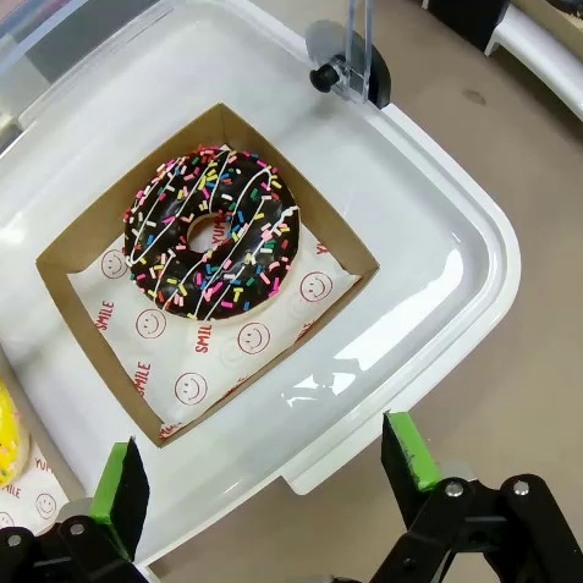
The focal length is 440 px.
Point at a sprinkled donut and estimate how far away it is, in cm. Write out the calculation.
Location: (221, 282)
Edges: (131, 274), (291, 195)
Size in the image = sqrt((291 - 131)^2 + (274 - 195)^2) = 178 px
Real size ≈ 9.1 cm
Depth = focal length * real size / size in the image = 440 * 9.1 / 178 = 22.5 cm
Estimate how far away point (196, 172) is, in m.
0.22
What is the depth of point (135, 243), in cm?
22.2
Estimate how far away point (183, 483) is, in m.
0.24
